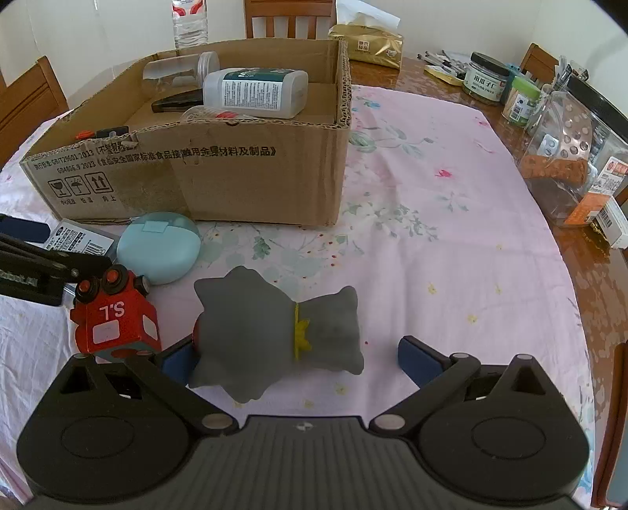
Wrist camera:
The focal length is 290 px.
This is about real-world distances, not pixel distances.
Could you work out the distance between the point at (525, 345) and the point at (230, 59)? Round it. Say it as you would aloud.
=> forty-one centimetres
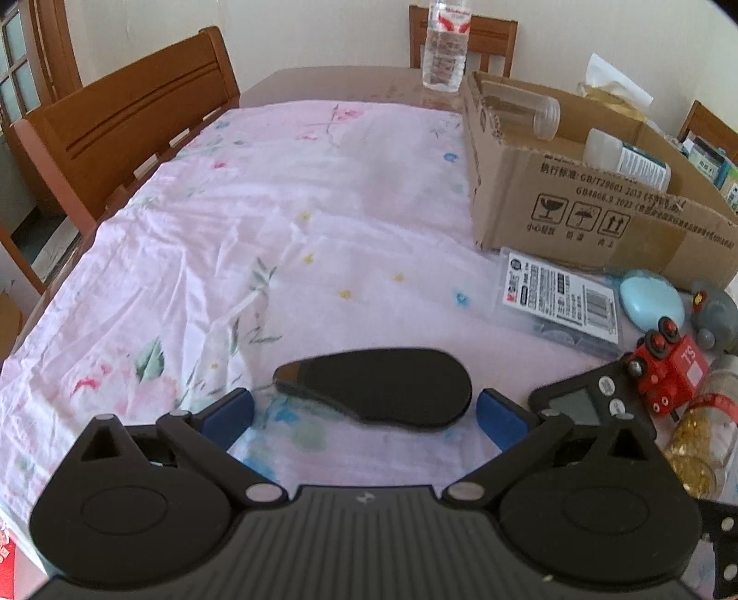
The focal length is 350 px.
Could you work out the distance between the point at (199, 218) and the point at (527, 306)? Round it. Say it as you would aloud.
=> twenty-three centimetres
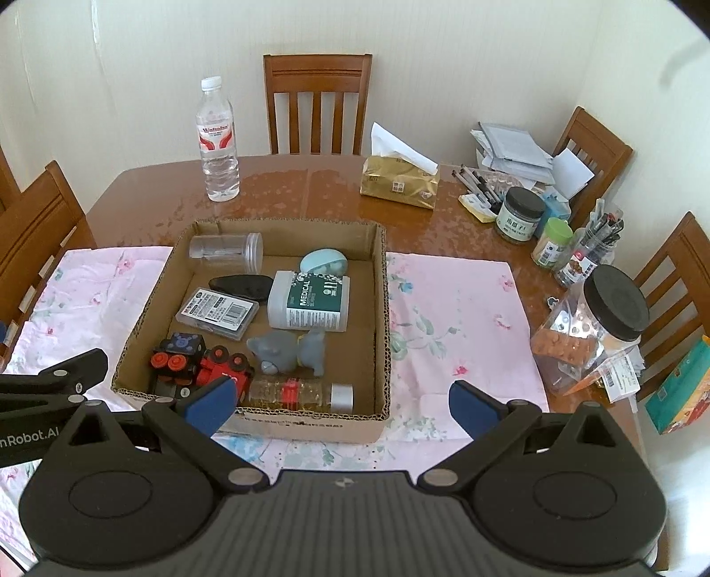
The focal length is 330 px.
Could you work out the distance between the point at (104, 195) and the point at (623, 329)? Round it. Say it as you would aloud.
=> ninety centimetres
